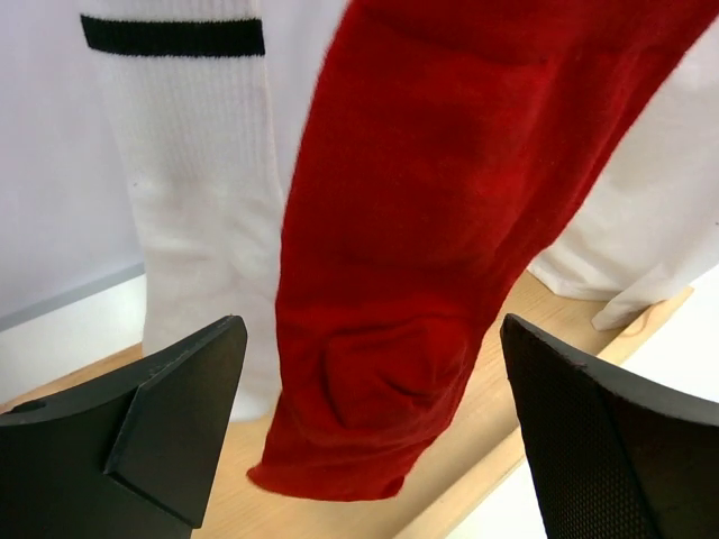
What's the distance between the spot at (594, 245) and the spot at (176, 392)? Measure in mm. approx 441 mm
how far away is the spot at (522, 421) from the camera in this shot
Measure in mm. 127 mm.
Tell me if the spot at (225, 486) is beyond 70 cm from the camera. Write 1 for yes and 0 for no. 0
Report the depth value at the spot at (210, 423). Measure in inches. Roughly 4.7 in.
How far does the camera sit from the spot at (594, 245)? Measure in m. Estimated at 0.441 m.
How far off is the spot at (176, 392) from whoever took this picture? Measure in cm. 10.0 cm, roughly.
